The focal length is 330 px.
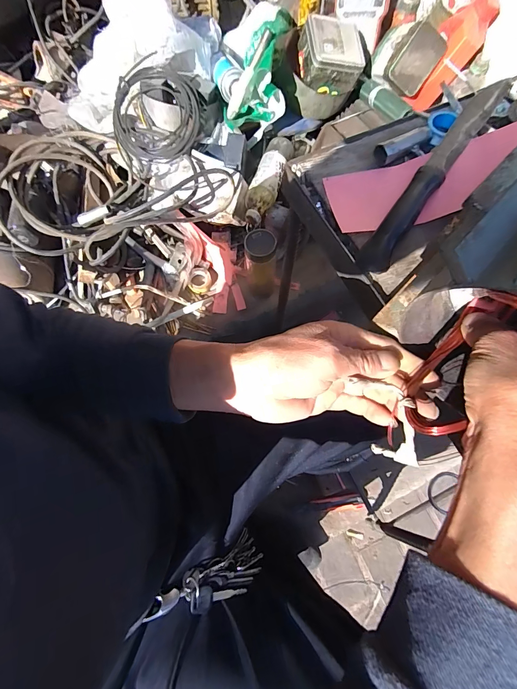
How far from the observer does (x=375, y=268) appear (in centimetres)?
33.6

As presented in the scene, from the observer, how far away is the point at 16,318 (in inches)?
10.90

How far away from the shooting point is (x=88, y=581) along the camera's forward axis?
257 mm

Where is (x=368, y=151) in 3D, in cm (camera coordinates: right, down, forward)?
(13.5, -23.7, 40.1)

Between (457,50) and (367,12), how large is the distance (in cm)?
23.9

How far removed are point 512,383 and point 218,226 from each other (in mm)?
737

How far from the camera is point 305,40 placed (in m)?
0.69

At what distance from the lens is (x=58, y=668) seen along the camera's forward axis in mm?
211

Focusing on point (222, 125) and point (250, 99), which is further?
point (222, 125)

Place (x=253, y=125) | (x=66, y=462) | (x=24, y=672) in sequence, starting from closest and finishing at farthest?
(x=24, y=672) → (x=66, y=462) → (x=253, y=125)

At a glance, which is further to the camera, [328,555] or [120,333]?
[328,555]

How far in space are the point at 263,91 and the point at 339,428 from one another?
2.203 feet

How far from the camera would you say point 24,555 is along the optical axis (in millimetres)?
216

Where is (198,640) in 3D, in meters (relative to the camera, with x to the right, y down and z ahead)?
(-0.071, 0.351, 0.386)

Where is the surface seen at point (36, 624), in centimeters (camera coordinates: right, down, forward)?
(-14.2, 17.9, 20.9)

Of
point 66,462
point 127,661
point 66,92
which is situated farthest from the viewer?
point 66,92

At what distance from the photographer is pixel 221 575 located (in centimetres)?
42.3

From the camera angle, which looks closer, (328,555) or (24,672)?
(24,672)

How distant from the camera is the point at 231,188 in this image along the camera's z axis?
2.322 feet

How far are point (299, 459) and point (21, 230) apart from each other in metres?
0.70

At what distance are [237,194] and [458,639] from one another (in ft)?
2.43

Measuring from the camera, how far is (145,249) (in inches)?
29.90

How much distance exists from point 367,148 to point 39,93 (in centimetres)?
96.0
